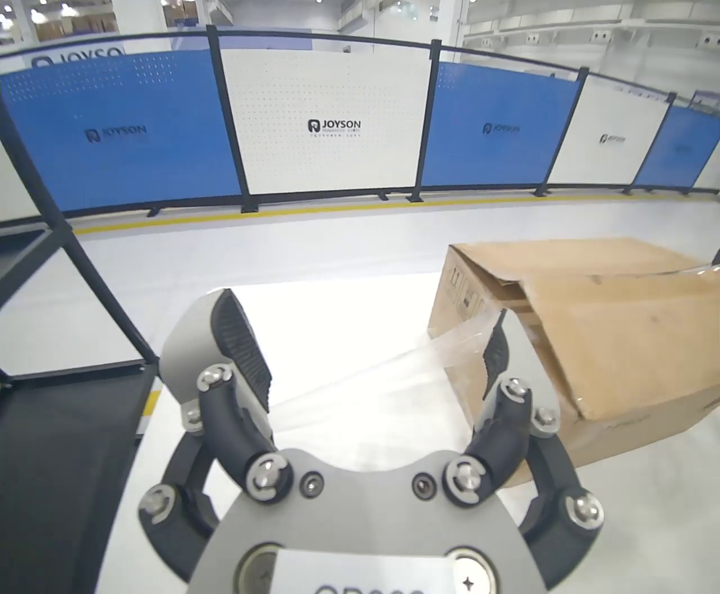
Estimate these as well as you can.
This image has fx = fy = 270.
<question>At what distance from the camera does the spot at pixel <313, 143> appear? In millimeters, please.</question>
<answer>It's about 2086 mm away.</answer>
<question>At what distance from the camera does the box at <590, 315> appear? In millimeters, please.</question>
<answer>It's about 247 mm away.</answer>
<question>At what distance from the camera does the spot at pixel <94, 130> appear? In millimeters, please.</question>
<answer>It's about 1574 mm away.</answer>
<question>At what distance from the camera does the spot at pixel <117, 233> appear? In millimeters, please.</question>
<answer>It's about 1891 mm away.</answer>
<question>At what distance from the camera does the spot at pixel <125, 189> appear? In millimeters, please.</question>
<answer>It's about 1843 mm away.</answer>
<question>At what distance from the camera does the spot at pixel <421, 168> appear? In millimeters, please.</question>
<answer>It's about 2471 mm away.</answer>
